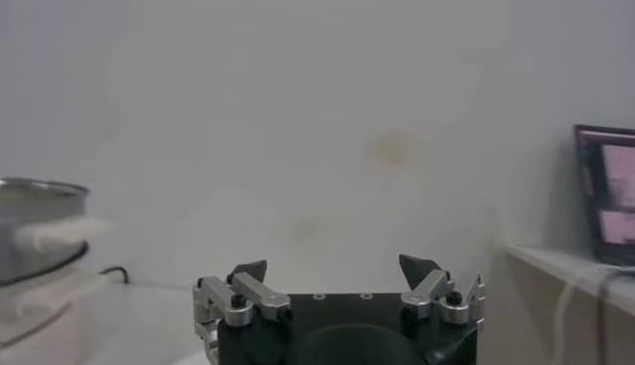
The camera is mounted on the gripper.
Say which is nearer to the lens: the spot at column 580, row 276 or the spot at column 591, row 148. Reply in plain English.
Looks like the spot at column 580, row 276.
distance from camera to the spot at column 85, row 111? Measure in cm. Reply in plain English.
I'd estimate 64.6 centimeters.
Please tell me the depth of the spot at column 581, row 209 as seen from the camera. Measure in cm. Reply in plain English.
Roughly 66.1 centimeters.
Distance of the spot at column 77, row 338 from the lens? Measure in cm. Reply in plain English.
The spot at column 77, row 338 sits about 38.9 centimeters away.
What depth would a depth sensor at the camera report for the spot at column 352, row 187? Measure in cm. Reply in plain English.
Depth: 65.1 centimeters.
